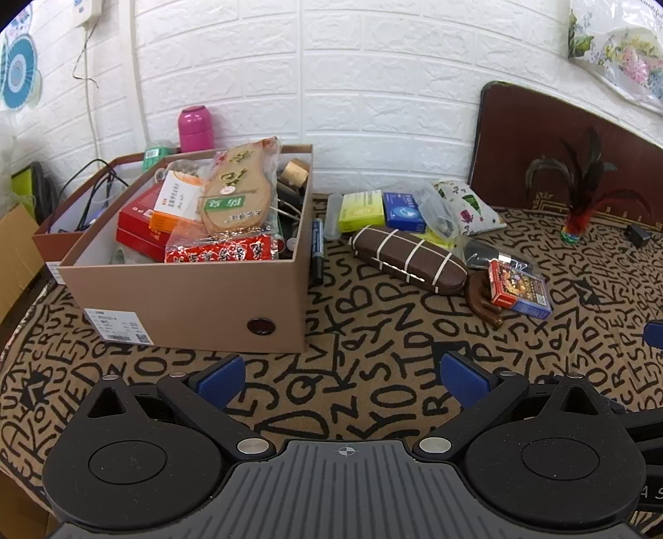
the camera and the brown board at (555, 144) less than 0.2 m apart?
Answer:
No
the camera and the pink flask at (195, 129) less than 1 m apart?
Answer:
Yes
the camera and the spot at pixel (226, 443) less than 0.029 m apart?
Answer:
No
